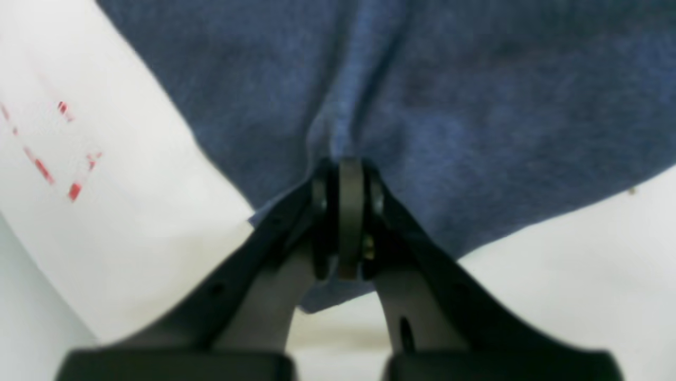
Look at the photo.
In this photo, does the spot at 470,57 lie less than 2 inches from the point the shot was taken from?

No.

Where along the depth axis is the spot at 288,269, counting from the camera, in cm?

Roughly 8.1 centimeters.

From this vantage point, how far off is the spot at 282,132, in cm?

Roughly 13.9 centimeters.

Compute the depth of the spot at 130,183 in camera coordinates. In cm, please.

Roughly 19.4 centimeters.

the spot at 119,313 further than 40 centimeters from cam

No.

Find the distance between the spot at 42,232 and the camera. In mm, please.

Roughly 277 millimeters.

